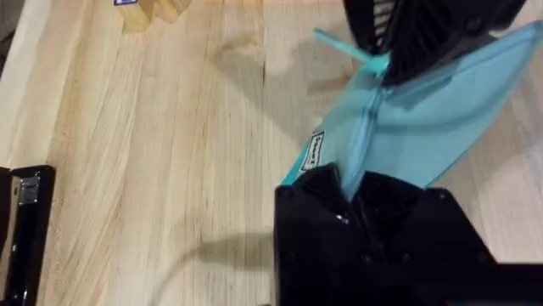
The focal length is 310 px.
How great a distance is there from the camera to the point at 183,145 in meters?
0.31

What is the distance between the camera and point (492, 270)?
0.11 metres

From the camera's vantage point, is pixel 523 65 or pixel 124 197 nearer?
pixel 523 65

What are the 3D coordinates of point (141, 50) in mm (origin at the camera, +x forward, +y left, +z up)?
(356, 147, 121)

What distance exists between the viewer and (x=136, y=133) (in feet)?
1.05

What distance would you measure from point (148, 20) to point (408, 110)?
1.025ft

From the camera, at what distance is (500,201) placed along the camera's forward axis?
0.26 meters

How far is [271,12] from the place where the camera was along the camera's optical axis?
13.77 inches

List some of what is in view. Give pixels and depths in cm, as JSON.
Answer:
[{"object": "dark stapler", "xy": [20, 229], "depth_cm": 28.6}, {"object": "small white label", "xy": [316, 153], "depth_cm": 21.3}]

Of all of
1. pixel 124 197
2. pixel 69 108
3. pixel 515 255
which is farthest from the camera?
pixel 69 108

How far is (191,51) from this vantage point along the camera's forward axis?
34.6 centimetres

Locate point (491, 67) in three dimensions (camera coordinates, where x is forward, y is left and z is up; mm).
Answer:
(195, -140, 56)

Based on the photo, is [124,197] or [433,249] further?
[124,197]

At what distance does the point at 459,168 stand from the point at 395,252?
181mm

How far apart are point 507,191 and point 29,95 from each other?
1.624 ft

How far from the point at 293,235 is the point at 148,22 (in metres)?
0.34

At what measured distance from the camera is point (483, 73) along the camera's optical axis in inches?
7.68

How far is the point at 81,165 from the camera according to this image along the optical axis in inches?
12.48
